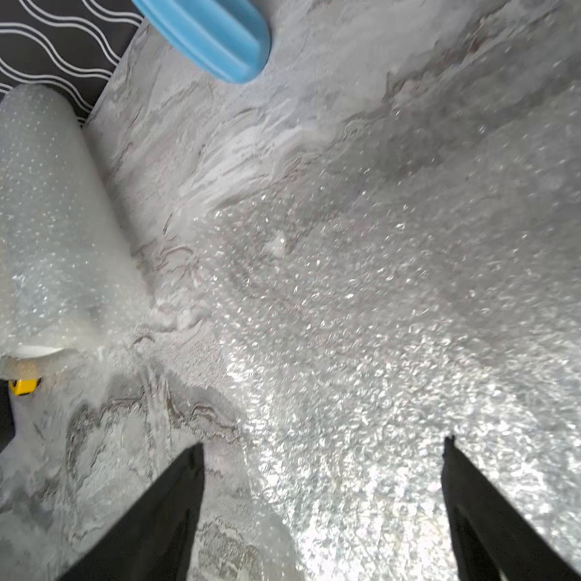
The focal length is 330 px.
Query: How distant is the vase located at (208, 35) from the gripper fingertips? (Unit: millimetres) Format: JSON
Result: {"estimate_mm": 261}
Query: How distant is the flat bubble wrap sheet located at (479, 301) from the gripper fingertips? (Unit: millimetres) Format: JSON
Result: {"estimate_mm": 127}
